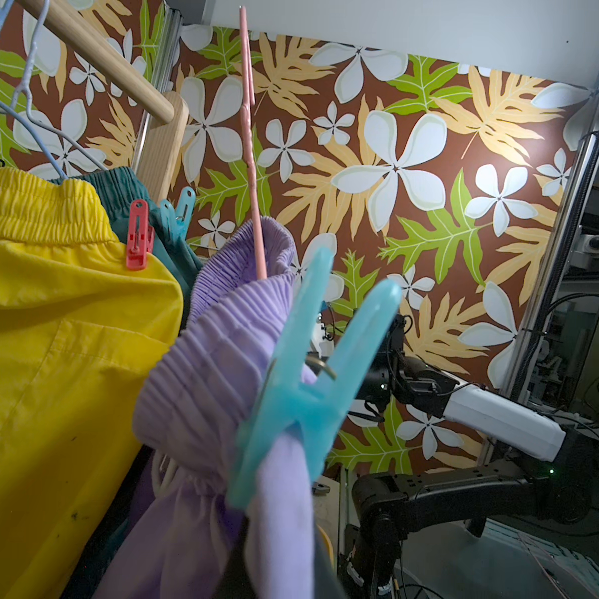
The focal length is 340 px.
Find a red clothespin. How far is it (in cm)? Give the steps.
Position in the image: (140, 229)
Opposite edges: (138, 269), (143, 200)
Span in the image = sqrt((143 - 138)^2 + (269 - 200)^2) = 69 px
Real span ≈ 5.1 cm
Depth = focal length * real span / span in the image = 340 * 5.1 / 69 = 25.1 cm
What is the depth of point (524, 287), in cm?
74.2
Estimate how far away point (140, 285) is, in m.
0.221
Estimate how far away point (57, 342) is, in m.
0.227
